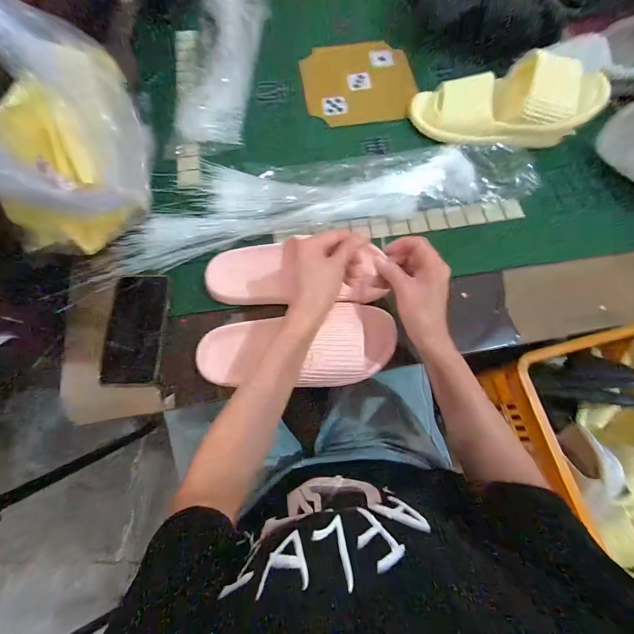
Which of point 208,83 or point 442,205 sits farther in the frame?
point 208,83

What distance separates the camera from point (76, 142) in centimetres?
39.0

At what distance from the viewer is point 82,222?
1.497 ft

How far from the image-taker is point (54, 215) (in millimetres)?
429

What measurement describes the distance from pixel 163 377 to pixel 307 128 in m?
0.494

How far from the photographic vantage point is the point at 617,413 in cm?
60.8

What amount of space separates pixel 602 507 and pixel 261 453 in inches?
27.90

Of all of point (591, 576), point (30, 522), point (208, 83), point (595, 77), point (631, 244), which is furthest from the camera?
point (30, 522)

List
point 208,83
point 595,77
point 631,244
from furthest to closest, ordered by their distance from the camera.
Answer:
point 208,83, point 631,244, point 595,77

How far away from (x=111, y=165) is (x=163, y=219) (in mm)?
91

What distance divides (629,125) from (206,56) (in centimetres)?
74.0

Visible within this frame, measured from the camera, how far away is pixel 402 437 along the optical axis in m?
0.463

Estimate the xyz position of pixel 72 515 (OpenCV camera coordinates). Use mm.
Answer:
(-652, 530, 808)

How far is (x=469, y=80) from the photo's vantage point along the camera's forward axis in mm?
508

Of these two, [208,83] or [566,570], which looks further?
[208,83]

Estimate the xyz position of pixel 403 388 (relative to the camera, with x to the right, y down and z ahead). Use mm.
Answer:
(141, 118, 494)

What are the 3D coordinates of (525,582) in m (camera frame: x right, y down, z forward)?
(0.185, 0.235, 0.268)

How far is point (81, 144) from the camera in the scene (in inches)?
15.50

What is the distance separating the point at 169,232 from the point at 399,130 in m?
0.437

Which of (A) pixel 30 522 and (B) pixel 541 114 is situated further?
(A) pixel 30 522

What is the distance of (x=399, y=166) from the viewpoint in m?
0.492

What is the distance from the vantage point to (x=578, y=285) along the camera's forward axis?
57.6cm

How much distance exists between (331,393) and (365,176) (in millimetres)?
377
